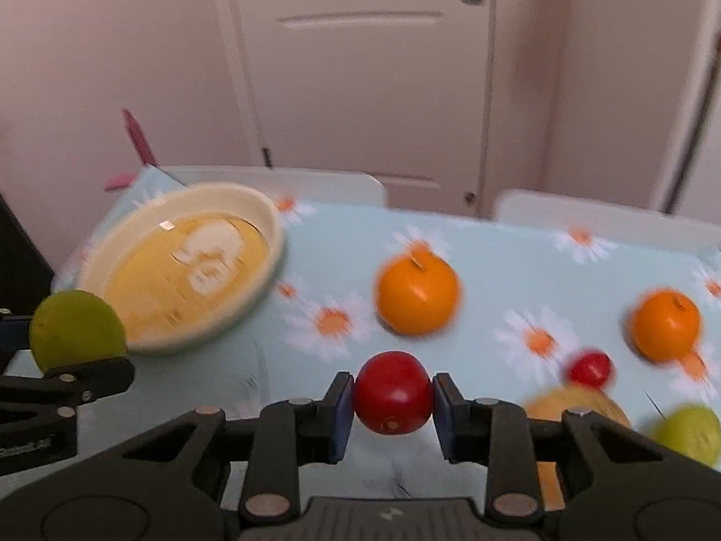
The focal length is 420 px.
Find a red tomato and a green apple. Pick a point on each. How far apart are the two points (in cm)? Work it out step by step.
Red tomato: pixel (391, 393), depth ≈ 12.9 cm
Green apple: pixel (690, 431), depth ≈ 18.6 cm
Gap in the image plane ≈ 17.9 cm
Depth gap = 18.6 − 12.9 = 5.7 cm
Total distance = √(gap in the image plane² + depth gap²) = √(17.9² + 5.7²) = 18.8 cm
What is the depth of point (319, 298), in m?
0.329
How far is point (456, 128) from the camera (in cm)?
121.5
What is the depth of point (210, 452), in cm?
7.5
